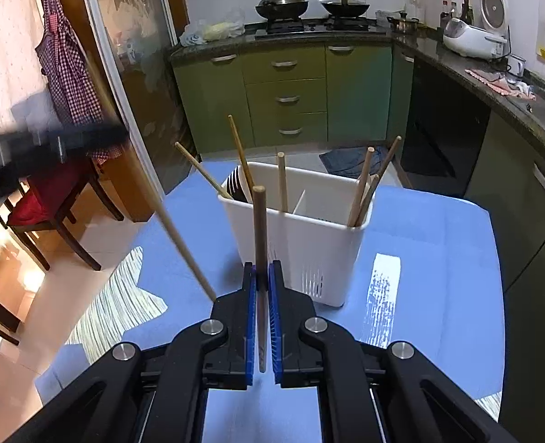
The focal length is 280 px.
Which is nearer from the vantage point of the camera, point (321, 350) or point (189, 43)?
point (321, 350)

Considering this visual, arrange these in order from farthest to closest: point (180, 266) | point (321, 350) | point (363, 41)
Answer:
point (363, 41)
point (180, 266)
point (321, 350)

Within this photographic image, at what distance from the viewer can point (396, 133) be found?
59.69 inches

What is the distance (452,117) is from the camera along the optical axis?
864 mm

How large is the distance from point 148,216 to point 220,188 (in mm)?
1388

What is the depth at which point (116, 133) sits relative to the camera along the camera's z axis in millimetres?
122

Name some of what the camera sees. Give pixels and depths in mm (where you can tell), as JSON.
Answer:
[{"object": "red cushion", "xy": [42, 201], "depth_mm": 938}, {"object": "wooden chopstick", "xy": [260, 223]}, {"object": "blue-covered table", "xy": [433, 250], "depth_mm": 374}, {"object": "white utensil caddy", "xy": [305, 241], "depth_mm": 256}, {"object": "striped cloth", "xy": [119, 300], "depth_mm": 370}]

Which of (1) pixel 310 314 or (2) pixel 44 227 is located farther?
(2) pixel 44 227

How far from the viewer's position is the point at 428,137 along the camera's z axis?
1120 millimetres

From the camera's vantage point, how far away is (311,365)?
0.230ft

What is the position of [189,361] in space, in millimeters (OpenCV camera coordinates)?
(-22, 38, 66)

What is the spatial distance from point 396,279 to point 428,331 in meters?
0.09

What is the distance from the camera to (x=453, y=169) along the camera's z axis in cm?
94.0

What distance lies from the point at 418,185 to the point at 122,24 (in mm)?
1641

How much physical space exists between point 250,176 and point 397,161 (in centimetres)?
155.0

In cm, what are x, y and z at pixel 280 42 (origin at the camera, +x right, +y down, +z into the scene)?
(5.4, -94.5, 126.5)

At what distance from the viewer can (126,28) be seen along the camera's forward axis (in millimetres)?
912

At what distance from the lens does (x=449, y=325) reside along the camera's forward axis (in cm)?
29.0
